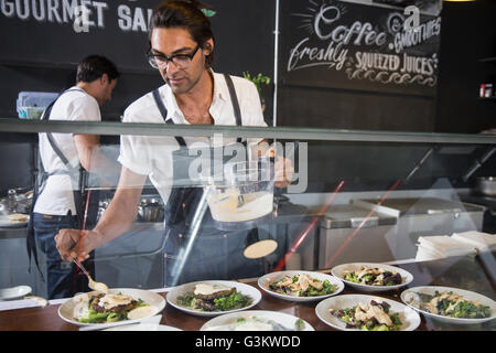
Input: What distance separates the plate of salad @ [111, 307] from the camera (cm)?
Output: 129.0 centimetres
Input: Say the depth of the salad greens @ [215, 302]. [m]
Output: 1.380 metres
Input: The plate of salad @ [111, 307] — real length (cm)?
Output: 27.1 centimetres
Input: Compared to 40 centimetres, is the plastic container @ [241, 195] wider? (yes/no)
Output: no
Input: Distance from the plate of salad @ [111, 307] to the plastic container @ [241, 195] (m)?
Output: 0.440 metres
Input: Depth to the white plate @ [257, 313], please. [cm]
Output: 134.7 centimetres
